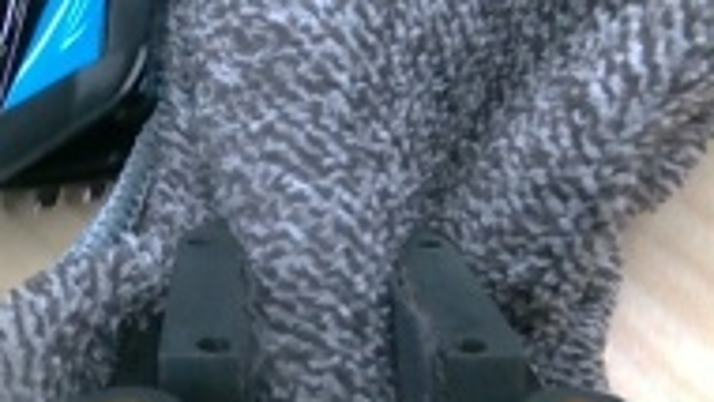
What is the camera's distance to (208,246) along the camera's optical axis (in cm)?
7.7

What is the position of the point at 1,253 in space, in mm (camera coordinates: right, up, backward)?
(-58, -9, -127)

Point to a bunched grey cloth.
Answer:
(497,73)

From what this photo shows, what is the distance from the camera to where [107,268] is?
81mm

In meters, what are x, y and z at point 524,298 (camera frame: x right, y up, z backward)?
(0.017, -0.010, -0.089)

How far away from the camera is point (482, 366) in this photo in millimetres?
65

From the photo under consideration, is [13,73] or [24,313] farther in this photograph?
[13,73]

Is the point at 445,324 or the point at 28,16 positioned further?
the point at 28,16

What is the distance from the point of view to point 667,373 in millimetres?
118

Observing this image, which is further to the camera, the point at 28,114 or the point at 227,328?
the point at 28,114

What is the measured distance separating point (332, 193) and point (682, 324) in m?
0.066

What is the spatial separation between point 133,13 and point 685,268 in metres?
0.087

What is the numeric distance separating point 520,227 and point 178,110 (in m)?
0.039

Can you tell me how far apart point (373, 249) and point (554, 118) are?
0.023 metres

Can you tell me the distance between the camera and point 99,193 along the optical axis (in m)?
0.128

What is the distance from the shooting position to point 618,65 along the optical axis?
0.285ft

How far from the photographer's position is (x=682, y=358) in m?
0.119

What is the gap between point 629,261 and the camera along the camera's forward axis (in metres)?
0.126
